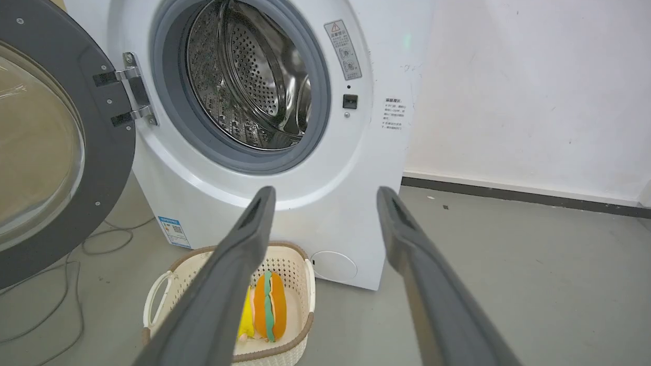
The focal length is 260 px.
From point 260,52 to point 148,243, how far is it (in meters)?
0.697

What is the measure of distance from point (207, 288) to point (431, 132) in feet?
3.096

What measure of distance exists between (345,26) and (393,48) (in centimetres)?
7.3

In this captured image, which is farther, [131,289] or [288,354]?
[131,289]

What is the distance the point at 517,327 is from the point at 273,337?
55.3 cm

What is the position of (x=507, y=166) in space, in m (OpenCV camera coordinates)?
(0.636, -0.058, 0.895)

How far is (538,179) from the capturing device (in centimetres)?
89.3

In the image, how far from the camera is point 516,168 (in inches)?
35.08

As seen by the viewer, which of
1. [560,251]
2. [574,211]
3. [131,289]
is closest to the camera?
[131,289]

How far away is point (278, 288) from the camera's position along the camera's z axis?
574 mm

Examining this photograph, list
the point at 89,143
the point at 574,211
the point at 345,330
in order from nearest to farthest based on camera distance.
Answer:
the point at 89,143 < the point at 345,330 < the point at 574,211

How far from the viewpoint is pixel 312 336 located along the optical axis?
0.571 meters

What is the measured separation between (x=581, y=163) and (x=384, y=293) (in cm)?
80.1

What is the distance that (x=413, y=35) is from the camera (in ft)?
1.040

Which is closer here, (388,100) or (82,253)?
(388,100)

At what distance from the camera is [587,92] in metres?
0.715

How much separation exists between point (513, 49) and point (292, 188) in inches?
28.84

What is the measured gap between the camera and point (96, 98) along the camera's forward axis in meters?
0.412

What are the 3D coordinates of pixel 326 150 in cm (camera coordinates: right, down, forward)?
(0.2, -5.8, 46.3)

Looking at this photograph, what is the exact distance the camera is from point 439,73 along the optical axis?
78.7 centimetres

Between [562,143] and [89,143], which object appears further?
[562,143]

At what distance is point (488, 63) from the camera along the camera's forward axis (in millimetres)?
741

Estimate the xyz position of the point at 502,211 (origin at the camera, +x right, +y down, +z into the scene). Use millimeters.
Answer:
(630, 103, 915)
